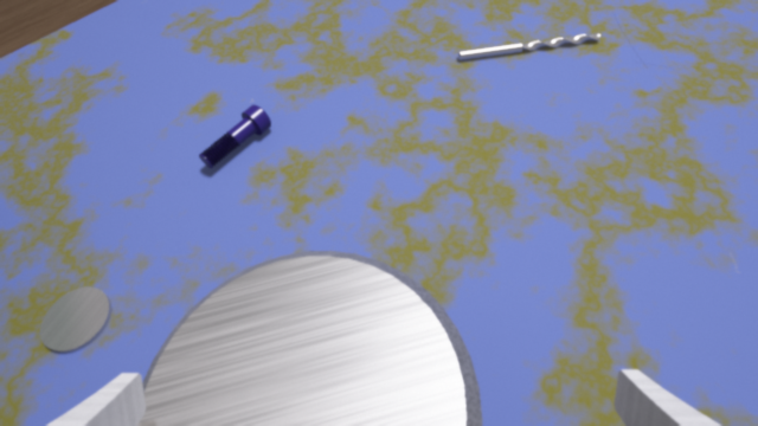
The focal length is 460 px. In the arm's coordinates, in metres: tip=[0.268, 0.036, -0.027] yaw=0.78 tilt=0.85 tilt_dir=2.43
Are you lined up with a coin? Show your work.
Coin: at (76, 320)
Spot straight below the gripper: (386, 407)
Gap right in the image ≈ -0.111 m
Gap up in the image ≈ 0.038 m
Image right, in the arm's axes = (cos(yaw), sin(yaw)) = (cos(0.78), sin(0.78)) = (0.711, 0.703)
Image up, in the arm's axes = (-sin(yaw), cos(yaw)) = (-0.703, 0.711)
Move = gap right × image right + gap up × image up = -0.111 × (0.711, 0.703) + 0.038 × (-0.703, 0.711) = (-0.106, -0.051) m
New position = tip + move = (0.268, 0.036) + (-0.106, -0.051) = (0.162, -0.015) m
Length of the move = √((-0.106)² + (-0.051)²) = 0.118 m
Lined up (within 0.02 m)? 0.118 ≥ 0.02, so no
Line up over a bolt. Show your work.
Bolt: at (237, 135)
Spot straight below the gripper: (386, 407)
Gap right in the image ≈ -0.064 m
Gap up in the image ≈ 0.116 m
Image right, in the arm's axes = (cos(yaw), sin(yaw)) = (cos(0.78), sin(0.78)) = (0.711, 0.703)
Image up, in the arm's axes = (-sin(yaw), cos(yaw)) = (-0.703, 0.711)
Move = gap right × image right + gap up × image up = -0.064 × (0.711, 0.703) + 0.116 × (-0.703, 0.711) = (-0.127, 0.037) m
New position = tip + move = (0.268, 0.036) + (-0.127, 0.037) = (0.141, 0.073) m
Length of the move = √((-0.127)² + 0.037²) = 0.132 m
Lined up already (within 0.02 m)? 0.132 ≥ 0.02, so no
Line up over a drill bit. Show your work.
Drill bit: at (525, 46)
Spot straight below the gripper: (386, 407)
Gap right in the image ≈ 0.067 m
Gap up in the image ≈ 0.169 m
Image right, in the arm's axes = (cos(yaw), sin(yaw)) = (cos(0.78), sin(0.78)) = (0.711, 0.703)
Image up, in the arm's axes = (-sin(yaw), cos(yaw)) = (-0.703, 0.711)
Move = gap right × image right + gap up × image up = 0.067 × (0.711, 0.703) + 0.169 × (-0.703, 0.711) = (-0.071, 0.167) m
New position = tip + move = (0.268, 0.036) + (-0.071, 0.167) = (0.197, 0.203) m
Length of the move = √((-0.071)² + 0.167²) = 0.181 m
Lined up already (within 0.02 m)? 0.181 ≥ 0.02, so no
